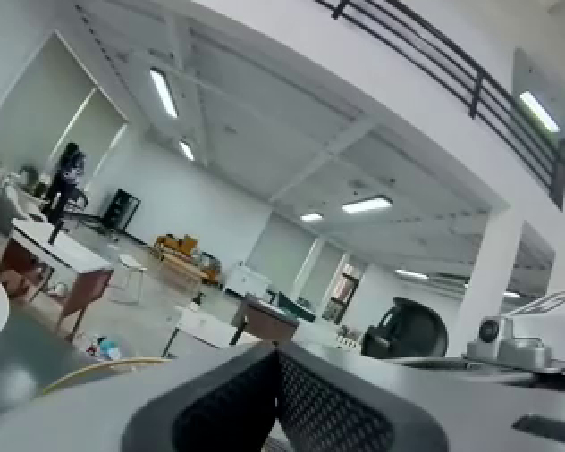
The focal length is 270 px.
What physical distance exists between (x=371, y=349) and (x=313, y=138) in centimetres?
266.9

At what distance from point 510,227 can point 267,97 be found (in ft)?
8.836

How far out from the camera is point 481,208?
106.57 inches

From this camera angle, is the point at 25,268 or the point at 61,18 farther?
the point at 61,18

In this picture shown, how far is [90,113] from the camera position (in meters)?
4.220

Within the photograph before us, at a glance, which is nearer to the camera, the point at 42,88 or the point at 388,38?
the point at 388,38

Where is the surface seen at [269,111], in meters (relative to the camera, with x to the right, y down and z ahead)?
(-0.156, -1.374, 3.060)

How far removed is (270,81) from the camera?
245.2cm

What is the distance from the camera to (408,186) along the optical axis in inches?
124.50

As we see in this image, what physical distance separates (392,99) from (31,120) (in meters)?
4.667

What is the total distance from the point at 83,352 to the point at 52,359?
21.4 cm

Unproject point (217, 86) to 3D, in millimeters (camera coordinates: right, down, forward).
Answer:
(-791, -1704, 2990)

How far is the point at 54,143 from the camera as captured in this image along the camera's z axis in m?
3.698

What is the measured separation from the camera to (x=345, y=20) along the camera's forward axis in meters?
1.909

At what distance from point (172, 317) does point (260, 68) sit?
314.9 cm

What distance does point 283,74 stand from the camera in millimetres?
2254

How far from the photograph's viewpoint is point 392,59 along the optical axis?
1730mm

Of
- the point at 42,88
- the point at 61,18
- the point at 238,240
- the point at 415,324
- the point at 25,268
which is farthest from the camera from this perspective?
the point at 238,240

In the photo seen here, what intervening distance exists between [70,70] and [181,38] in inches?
102.63

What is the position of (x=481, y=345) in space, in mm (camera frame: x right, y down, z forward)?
(150, 91, 169)

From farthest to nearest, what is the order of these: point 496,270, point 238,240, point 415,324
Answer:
point 238,240 > point 496,270 > point 415,324

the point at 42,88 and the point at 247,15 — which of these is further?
the point at 42,88

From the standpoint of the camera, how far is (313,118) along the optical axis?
2.755 metres
